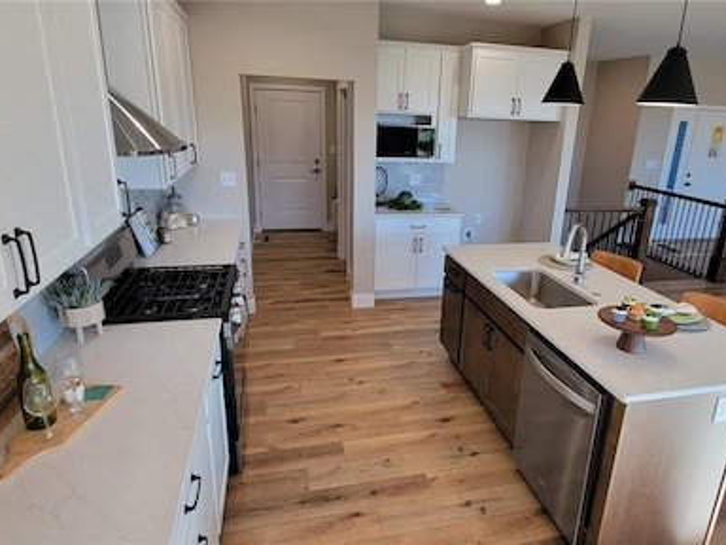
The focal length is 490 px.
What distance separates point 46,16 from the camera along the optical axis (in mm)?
1378

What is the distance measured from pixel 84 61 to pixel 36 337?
1.02 meters

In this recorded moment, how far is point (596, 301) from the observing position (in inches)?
97.9

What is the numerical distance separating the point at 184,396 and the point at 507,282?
81.4 inches

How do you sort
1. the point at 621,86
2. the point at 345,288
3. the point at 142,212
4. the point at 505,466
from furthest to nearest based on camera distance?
the point at 621,86 → the point at 345,288 → the point at 142,212 → the point at 505,466

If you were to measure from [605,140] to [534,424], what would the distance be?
589 centimetres

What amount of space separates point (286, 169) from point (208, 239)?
13.3 ft

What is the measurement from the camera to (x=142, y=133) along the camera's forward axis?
7.01ft

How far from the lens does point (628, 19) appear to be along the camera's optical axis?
425cm

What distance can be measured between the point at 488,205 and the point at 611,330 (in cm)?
364

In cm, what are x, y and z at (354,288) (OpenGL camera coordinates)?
(-7, -16, -484)

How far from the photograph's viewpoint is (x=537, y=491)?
2.32 meters

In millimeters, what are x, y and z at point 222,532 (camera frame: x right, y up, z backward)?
(-621, -1165, -2280)

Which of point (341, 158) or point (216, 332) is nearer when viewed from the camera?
point (216, 332)

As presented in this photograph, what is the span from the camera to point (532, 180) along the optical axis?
5359 millimetres

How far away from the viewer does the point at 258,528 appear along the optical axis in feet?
7.52

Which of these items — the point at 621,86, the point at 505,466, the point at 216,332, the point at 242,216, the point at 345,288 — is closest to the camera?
the point at 216,332

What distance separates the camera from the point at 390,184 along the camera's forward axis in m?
5.25

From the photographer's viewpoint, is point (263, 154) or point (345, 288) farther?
point (263, 154)

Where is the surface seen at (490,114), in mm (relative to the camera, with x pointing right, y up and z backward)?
(1242, 1522, -4675)

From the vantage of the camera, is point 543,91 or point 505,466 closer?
point 505,466

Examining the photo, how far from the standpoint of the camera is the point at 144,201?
361 centimetres

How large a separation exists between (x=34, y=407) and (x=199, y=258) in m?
1.73
